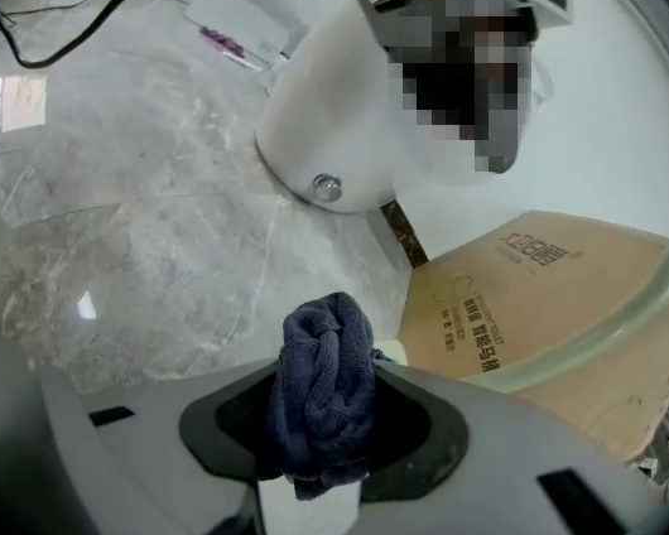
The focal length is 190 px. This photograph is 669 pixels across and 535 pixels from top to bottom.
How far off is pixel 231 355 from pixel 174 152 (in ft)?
0.86

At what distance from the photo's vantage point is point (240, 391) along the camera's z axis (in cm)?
6.2

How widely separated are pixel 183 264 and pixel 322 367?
0.16m

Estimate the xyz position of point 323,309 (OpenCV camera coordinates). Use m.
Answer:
(-0.006, 0.025, 0.109)

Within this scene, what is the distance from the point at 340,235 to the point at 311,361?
0.38 m

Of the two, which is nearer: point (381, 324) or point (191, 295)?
point (191, 295)

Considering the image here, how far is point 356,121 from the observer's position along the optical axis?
0.24 meters

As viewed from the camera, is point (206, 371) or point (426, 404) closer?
point (426, 404)

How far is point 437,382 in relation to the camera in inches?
2.69

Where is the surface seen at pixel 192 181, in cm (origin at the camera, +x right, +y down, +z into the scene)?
(-17.7, -10.8, 19.1)

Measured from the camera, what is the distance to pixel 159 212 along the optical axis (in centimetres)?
14.7

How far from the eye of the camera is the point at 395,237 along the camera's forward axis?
0.96 meters

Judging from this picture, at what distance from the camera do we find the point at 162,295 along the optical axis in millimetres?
128

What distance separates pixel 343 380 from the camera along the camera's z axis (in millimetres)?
84

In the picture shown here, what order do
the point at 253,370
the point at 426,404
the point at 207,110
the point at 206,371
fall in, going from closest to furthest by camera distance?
the point at 426,404 → the point at 253,370 → the point at 206,371 → the point at 207,110

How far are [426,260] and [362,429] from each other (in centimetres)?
98.5

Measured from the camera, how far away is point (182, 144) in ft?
0.63

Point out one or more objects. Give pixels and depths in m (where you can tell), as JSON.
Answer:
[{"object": "cloth", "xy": [325, 386], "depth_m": 0.078}, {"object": "handle", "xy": [590, 333]}]
